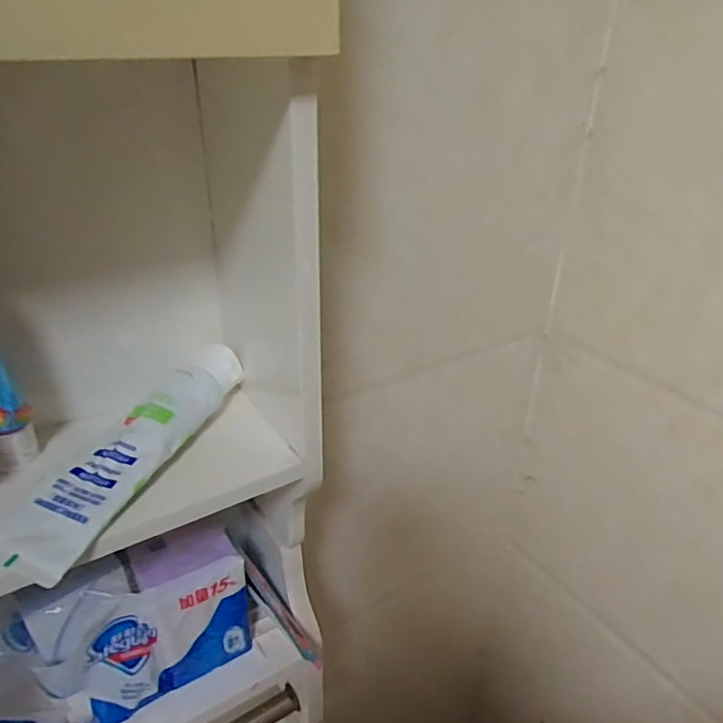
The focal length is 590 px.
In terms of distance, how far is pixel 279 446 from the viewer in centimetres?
34.2

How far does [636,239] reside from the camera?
51.6cm

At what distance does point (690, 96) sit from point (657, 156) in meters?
0.047

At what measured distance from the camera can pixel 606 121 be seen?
50.7cm

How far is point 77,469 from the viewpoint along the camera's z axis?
0.982 ft

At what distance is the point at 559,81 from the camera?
18.67 inches

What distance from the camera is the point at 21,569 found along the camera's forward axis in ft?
0.860

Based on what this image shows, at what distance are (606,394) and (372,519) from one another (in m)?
0.286

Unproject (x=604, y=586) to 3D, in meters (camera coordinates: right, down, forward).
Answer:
(0.280, 0.259, 0.665)

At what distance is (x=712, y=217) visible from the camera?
46.0 cm

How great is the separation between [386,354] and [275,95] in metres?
0.237

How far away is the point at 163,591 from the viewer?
1.152ft

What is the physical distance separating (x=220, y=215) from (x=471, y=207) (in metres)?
0.228

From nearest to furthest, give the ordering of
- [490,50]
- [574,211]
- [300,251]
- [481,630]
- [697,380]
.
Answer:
1. [300,251]
2. [490,50]
3. [697,380]
4. [574,211]
5. [481,630]

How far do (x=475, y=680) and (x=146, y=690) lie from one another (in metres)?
0.746

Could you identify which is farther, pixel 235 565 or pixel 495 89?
pixel 495 89

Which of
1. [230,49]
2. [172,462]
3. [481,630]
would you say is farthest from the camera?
[481,630]

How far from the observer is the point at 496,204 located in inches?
19.69

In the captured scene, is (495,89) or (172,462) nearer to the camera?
(172,462)

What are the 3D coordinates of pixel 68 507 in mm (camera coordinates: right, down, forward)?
(-142, 71, 282)

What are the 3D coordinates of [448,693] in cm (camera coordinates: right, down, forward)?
(14.3, 54.5, 93.8)

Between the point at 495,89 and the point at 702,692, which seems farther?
the point at 702,692

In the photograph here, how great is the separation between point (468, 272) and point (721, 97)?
0.712 feet
